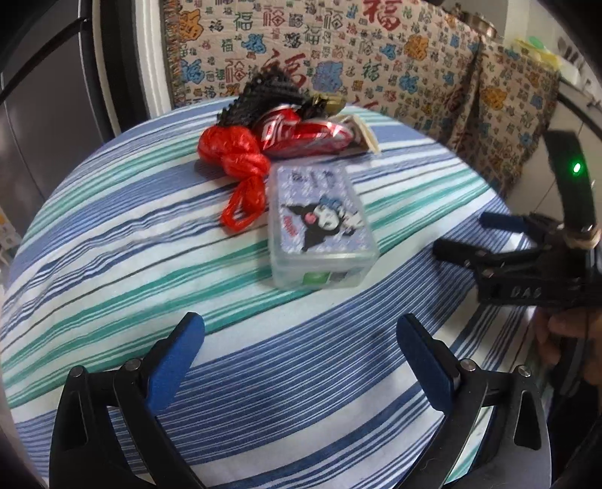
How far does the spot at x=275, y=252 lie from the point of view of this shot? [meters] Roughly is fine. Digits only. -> 0.11
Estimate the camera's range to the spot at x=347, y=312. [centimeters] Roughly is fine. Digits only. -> 13
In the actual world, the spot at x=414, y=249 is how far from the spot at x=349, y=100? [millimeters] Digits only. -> 592
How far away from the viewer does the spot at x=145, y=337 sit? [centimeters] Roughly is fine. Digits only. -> 11
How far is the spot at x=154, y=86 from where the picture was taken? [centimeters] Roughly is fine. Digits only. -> 37
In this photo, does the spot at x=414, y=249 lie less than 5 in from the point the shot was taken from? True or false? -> false
